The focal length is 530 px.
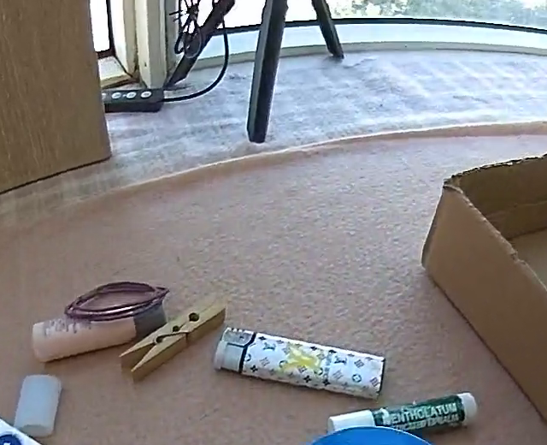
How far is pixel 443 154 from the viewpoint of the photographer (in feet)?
1.337

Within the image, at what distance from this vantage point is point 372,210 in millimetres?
348

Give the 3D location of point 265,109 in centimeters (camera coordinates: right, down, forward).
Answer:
(-0.9, -9.0, 41.1)

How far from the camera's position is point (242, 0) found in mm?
532

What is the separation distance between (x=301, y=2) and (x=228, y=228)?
0.343 m

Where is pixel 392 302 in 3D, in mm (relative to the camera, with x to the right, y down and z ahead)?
(67, 44, 288)

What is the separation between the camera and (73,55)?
0.349m

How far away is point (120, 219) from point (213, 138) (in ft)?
0.374

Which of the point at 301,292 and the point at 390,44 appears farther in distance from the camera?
the point at 390,44

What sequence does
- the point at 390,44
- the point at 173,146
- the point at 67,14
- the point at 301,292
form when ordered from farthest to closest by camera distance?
the point at 390,44
the point at 173,146
the point at 67,14
the point at 301,292

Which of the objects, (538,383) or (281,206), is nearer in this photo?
(538,383)

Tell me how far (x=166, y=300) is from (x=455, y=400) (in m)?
0.163

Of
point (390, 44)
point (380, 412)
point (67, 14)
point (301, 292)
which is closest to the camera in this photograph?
point (380, 412)

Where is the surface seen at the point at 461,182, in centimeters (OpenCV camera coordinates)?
(10.0, -2.5, 27.6)

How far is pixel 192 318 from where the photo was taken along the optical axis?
0.878ft

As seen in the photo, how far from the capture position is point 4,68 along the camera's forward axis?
13.07 inches

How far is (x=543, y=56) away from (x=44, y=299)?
2.220ft

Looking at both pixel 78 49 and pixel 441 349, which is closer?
pixel 441 349

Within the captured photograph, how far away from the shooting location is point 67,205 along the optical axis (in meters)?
0.354

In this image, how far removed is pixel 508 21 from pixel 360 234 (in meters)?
0.512

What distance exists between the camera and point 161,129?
429mm

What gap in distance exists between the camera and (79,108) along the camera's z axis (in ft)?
1.215

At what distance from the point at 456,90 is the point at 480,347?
33.7 cm
